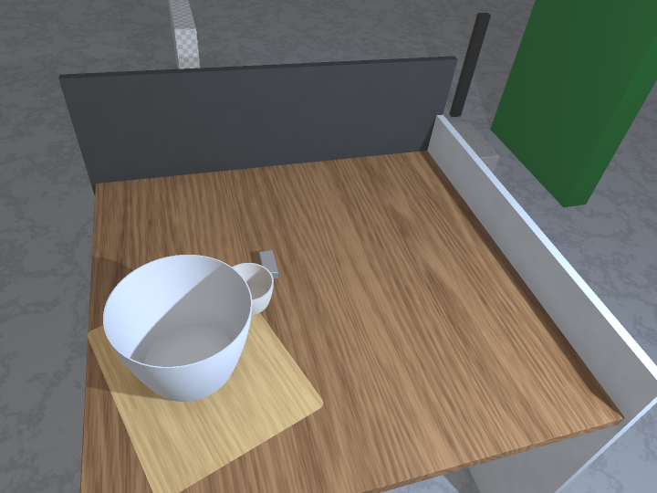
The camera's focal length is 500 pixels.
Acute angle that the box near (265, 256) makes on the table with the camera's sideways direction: 75°
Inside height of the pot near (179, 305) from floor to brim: 15.7 cm
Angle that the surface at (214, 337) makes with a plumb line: 90°
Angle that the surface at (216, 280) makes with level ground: 80°
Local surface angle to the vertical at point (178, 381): 10°
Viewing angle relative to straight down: 46°
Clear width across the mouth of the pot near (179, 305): 22.7 cm
